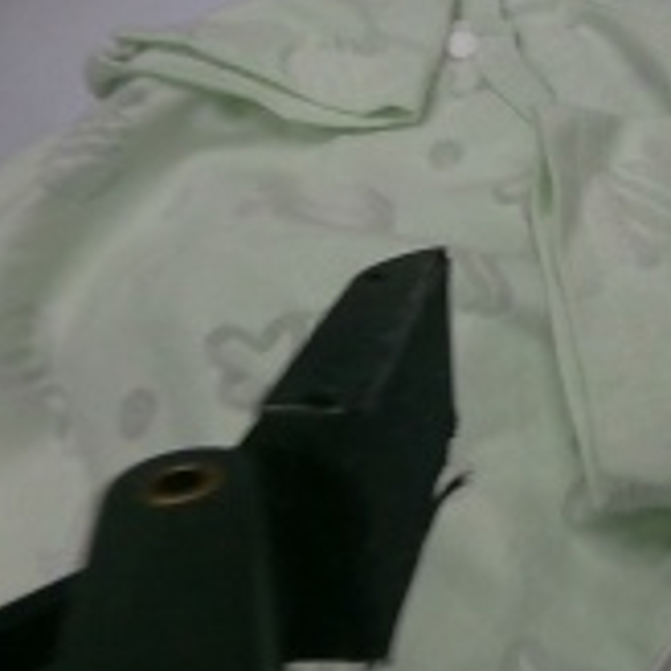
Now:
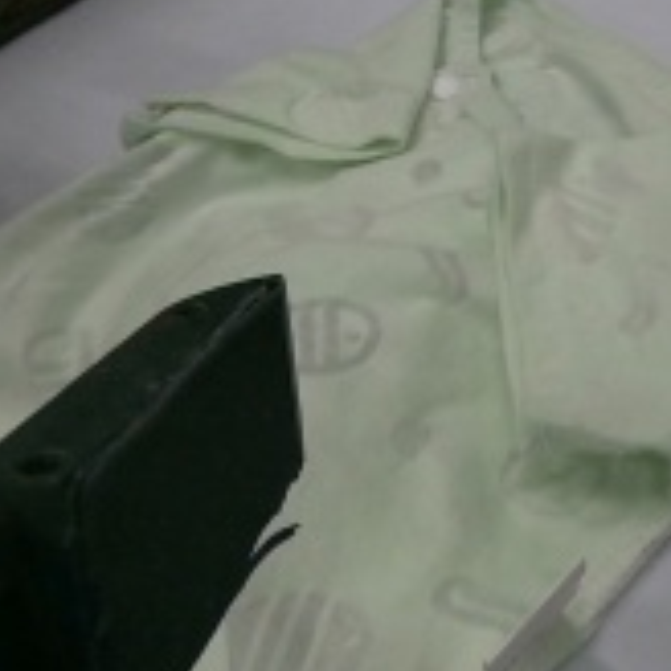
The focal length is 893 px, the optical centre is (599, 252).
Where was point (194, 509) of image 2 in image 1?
on the gripper
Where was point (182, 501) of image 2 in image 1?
on the gripper
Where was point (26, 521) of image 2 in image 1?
on the gripper
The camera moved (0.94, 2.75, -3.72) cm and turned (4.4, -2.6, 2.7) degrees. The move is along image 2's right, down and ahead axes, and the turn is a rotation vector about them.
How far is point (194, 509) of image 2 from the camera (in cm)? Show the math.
Match in image 1: it moves with the camera, so can't triangulate
Depth by eye ≈ 7.4 cm
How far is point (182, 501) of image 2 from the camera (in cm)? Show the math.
Match in image 1: it moves with the camera, so can't triangulate
Depth by eye ≈ 7.2 cm
